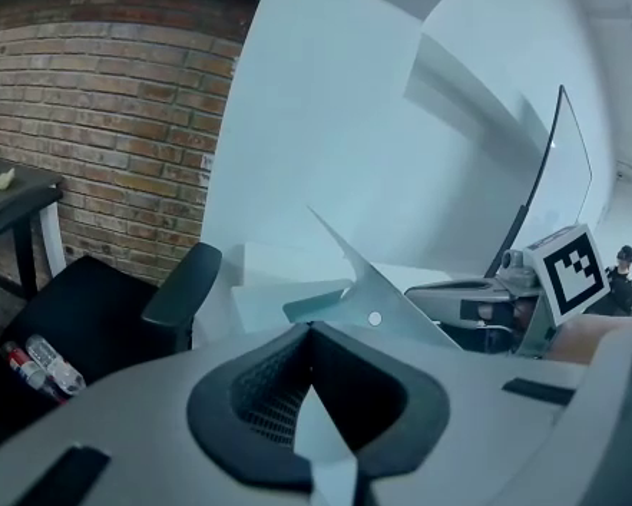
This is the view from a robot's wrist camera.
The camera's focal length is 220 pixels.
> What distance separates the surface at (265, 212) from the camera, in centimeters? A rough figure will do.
approximately 53cm
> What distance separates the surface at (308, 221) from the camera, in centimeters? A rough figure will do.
approximately 58cm
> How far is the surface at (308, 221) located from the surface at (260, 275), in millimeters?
approximately 207mm
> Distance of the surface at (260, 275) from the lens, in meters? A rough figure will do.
approximately 0.46m
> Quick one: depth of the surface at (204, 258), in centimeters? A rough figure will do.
approximately 46cm
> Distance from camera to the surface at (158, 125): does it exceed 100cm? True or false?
false
